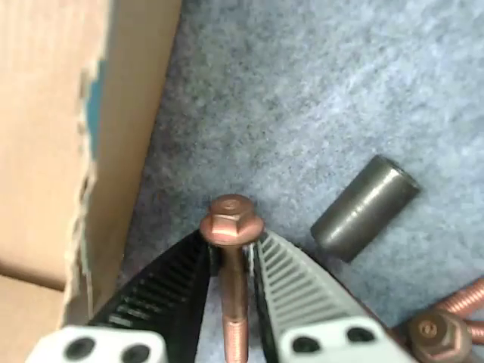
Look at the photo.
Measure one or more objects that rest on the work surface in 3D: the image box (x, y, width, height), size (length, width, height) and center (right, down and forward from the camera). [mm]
1. dark metal cylinder: [311, 155, 109, 107]; [34, 15, 16]; [38, 7, 111] mm

